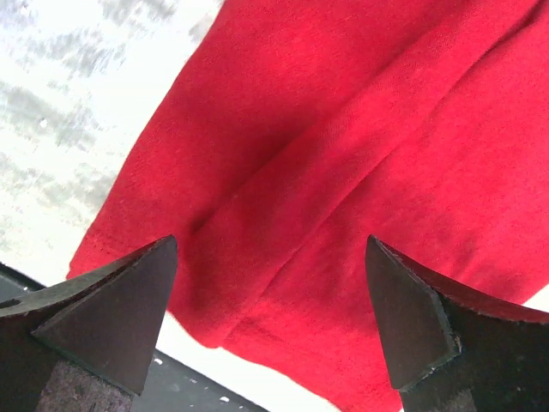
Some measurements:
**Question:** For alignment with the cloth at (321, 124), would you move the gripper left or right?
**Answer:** Right, as far as I can tell.

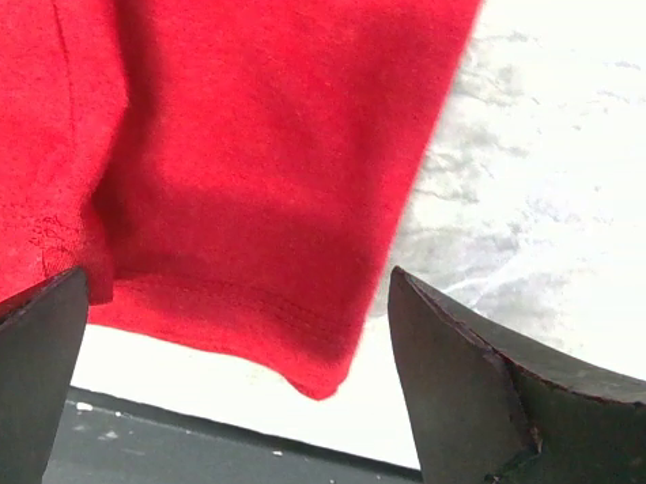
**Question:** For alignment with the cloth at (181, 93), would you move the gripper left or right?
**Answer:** Left, as far as I can tell.

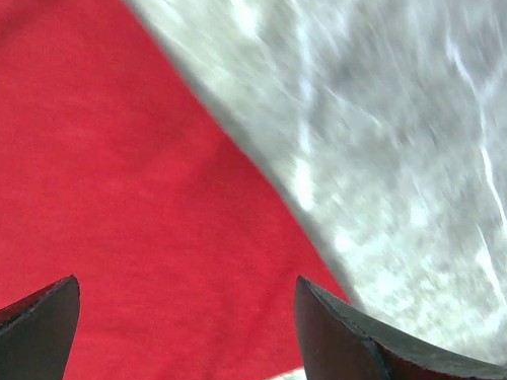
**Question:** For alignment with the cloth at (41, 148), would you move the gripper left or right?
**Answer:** Left, as far as I can tell.

